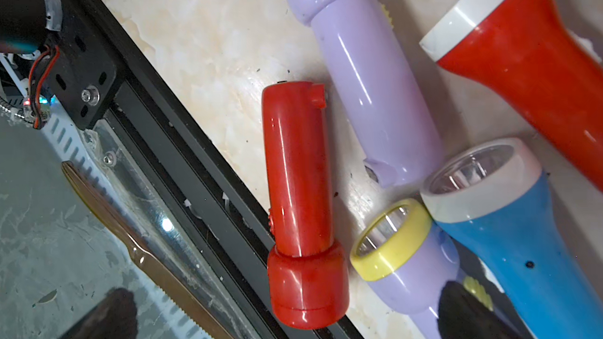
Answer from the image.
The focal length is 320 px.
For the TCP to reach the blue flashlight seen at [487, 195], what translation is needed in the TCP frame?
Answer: right: 3.0 inches, up: 0.4 inches, forward: 1.4 inches
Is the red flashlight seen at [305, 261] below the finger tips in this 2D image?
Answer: no
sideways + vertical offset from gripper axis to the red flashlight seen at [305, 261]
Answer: right: 0.4 inches, down: 1.9 inches
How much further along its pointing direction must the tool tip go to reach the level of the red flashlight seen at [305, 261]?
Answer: 2.2 inches
